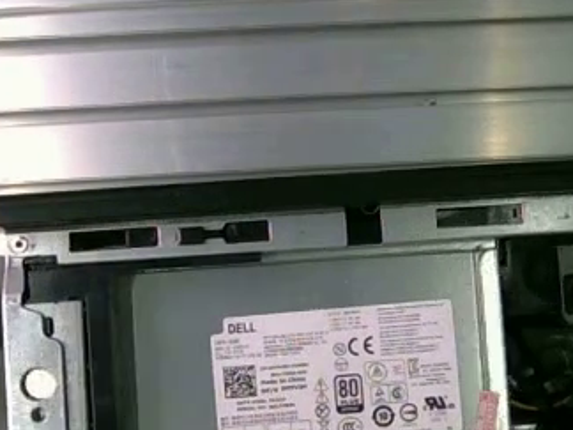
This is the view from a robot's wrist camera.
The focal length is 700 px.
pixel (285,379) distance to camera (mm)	216
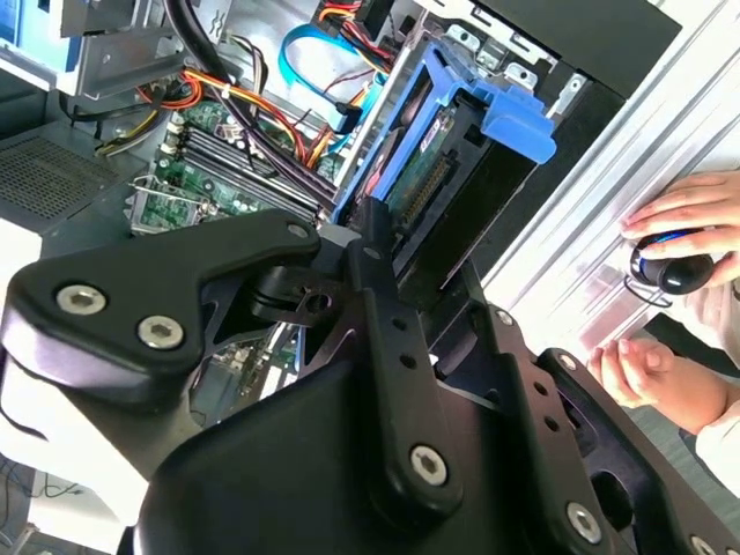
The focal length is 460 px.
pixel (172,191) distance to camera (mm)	426
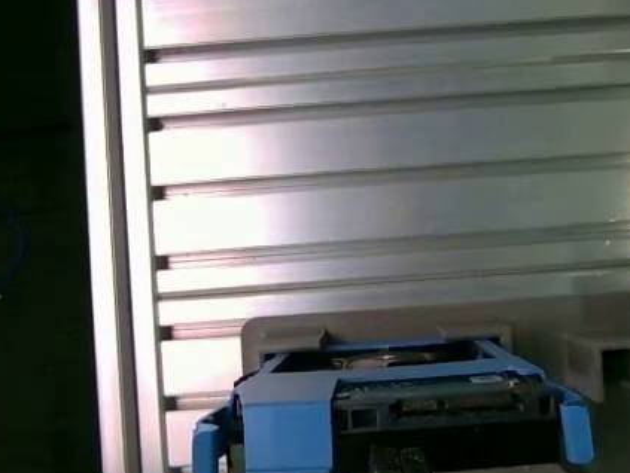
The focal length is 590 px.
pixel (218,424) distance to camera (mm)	178
